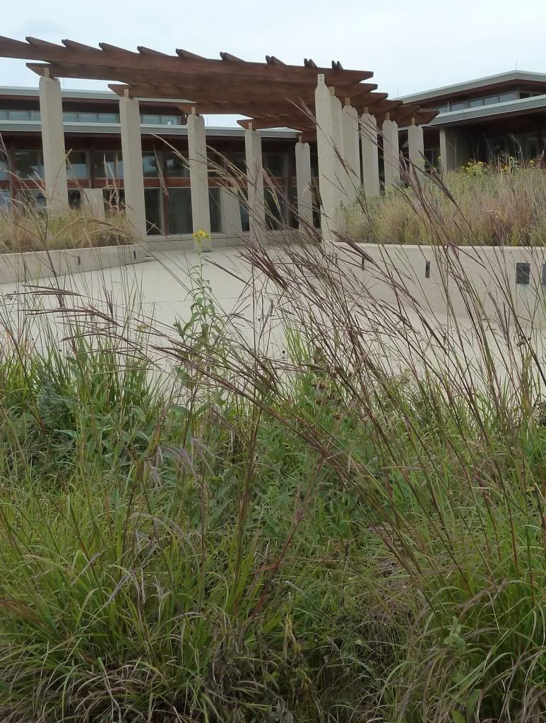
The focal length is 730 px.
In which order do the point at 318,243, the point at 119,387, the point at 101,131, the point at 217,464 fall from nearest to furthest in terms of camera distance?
1. the point at 318,243
2. the point at 217,464
3. the point at 119,387
4. the point at 101,131

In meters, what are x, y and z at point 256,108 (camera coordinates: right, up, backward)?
(-0.38, 5.73, -16.50)

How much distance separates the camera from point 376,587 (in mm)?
1864

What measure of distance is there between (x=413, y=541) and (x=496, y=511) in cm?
22

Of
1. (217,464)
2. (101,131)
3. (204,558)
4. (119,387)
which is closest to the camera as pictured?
(204,558)

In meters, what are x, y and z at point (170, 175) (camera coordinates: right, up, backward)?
(-3.16, 5.74, -22.50)

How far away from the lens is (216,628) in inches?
64.1

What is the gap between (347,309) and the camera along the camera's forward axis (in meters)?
1.75

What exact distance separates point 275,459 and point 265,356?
3.26ft

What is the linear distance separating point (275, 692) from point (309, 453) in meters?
0.70

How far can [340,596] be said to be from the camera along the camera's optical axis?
6.15 ft

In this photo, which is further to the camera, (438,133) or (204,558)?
(438,133)

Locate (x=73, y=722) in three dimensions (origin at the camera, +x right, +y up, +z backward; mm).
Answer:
(-449, -812, -1640)

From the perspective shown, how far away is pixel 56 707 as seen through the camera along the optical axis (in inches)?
62.2

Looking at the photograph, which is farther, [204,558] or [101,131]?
[101,131]

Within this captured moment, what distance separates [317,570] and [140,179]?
15.5 meters

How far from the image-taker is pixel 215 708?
1556mm

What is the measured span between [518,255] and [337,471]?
234 inches

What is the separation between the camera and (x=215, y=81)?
14.0 meters

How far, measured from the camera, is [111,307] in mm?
2396

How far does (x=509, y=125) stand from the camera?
22.2 meters

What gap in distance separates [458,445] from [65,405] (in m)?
1.81

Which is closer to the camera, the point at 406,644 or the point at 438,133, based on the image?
the point at 406,644
